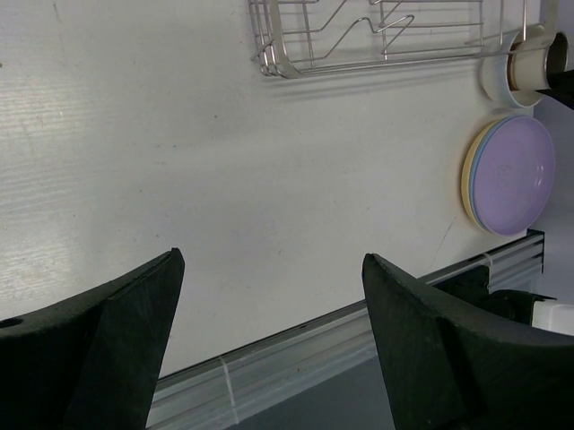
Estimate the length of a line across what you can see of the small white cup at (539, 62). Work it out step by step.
Physical size ≈ 6.8 cm
Edge pixels: (539, 37), (539, 89)
Apparent size = 89 − 37 = 52 px
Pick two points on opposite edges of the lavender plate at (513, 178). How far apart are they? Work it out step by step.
Physical size ≈ 19.6 cm
Edge pixels: (501, 235), (524, 117)
Apparent size = √((524 − 501)² + (235 − 117)²) = 120 px
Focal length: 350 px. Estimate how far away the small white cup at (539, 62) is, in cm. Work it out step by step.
Distance from the camera = focal length × physical size / apparent size = 350 × 6.8 / 52 = 45.8 cm
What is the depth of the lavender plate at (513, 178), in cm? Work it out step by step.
Distance from the camera = focal length × physical size / apparent size = 350 × 19.6 / 120 = 57.2 cm
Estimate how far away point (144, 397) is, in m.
0.111
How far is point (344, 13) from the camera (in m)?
0.428
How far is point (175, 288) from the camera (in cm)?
14.1
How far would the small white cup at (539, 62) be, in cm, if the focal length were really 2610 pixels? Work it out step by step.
Distance from the camera = focal length × physical size / apparent size = 2610 × 6.8 / 52 = 341.3 cm
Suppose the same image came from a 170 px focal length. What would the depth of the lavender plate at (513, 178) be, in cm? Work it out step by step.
Distance from the camera = focal length × physical size / apparent size = 170 × 19.6 / 120 = 27.8 cm
